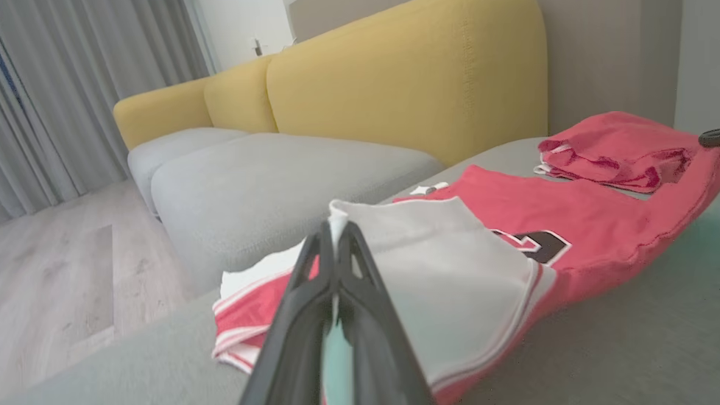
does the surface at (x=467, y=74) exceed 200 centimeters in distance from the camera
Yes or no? no
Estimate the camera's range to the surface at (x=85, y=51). 278.2 centimeters
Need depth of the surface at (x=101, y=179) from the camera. 302.7 centimeters
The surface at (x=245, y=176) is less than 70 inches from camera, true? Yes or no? yes
